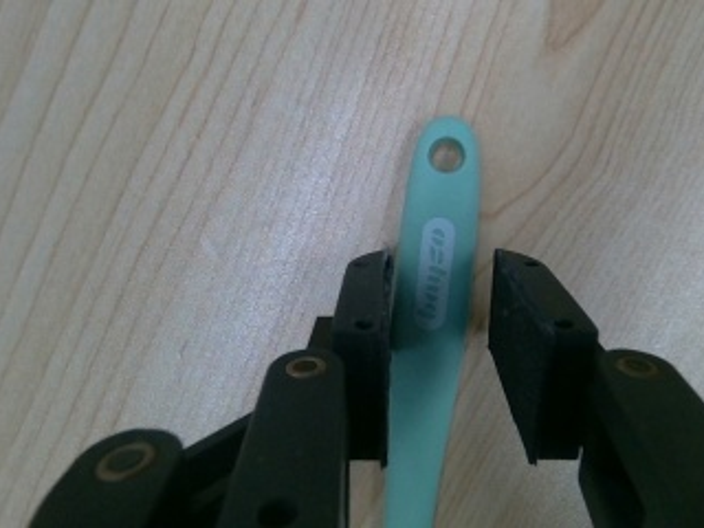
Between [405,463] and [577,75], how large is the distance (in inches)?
3.67

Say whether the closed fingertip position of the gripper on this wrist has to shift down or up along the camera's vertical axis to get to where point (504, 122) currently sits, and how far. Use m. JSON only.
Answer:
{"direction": "up", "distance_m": 0.040}

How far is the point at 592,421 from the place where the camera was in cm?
6.7

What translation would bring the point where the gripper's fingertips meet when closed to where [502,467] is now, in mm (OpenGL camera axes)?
(18, -42, -2)

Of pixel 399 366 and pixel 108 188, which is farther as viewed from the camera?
pixel 108 188

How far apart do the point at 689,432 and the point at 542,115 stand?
0.249 ft

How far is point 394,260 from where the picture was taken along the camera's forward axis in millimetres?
103

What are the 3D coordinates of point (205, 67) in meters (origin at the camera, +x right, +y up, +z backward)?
(-0.034, 0.046, -0.113)

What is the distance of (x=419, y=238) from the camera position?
0.298 ft

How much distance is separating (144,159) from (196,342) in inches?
1.78

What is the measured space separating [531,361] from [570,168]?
0.054 m

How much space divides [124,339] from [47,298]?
0.021m

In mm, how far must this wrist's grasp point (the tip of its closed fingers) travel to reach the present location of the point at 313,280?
29

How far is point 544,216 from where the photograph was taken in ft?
0.353

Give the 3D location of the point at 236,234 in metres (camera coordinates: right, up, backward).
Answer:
(-0.027, 0.007, -0.116)

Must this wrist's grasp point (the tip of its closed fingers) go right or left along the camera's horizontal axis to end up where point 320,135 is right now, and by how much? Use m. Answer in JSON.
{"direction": "left", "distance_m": 0.026}

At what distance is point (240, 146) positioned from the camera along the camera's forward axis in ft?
0.375

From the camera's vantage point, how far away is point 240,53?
11.2 cm

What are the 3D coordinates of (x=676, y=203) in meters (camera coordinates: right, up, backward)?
(0.075, 0.014, -0.104)

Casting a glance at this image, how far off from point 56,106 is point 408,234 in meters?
0.090

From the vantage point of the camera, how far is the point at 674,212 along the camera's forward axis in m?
0.104

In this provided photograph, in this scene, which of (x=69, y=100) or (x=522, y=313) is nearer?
(x=522, y=313)

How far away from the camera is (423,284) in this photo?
0.299ft

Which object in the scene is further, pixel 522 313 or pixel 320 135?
pixel 320 135

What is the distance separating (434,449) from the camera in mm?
101
